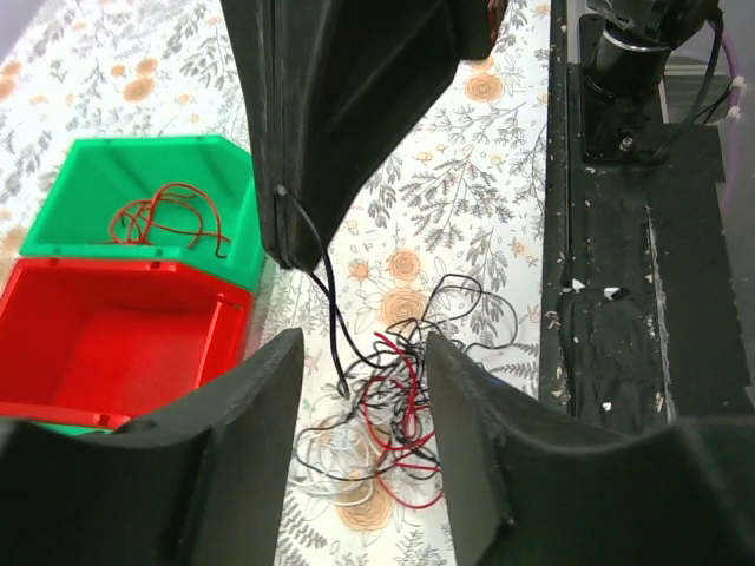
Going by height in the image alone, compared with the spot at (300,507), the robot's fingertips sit higher.
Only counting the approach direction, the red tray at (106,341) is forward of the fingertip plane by 5.5 inches.
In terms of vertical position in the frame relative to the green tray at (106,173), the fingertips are further down.
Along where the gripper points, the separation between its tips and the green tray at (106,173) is 10.9 inches.
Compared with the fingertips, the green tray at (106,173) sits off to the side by 9.7 inches left.
